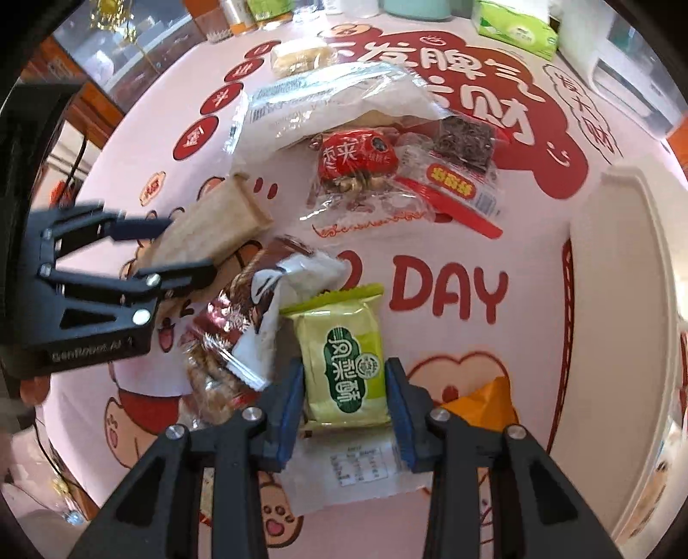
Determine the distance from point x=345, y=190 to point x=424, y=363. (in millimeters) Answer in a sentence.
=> The vector from point x=345, y=190 to point x=424, y=363 has a length of 104 millimeters.
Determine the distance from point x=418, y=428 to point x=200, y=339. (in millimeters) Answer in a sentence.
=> The vector from point x=418, y=428 to point x=200, y=339 has a length of 108 millimeters.
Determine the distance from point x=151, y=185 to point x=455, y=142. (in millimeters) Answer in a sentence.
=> The vector from point x=151, y=185 to point x=455, y=142 has a length of 273 millimeters.
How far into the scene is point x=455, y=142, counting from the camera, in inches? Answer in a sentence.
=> The estimated depth of point x=455, y=142 from the camera is 5.4 inches.
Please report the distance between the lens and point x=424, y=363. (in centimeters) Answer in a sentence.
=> The distance from the camera to point x=424, y=363 is 13.1 centimeters.
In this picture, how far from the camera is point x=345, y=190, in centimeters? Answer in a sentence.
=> From the viewpoint of this photo, point x=345, y=190 is 14.0 centimeters away.
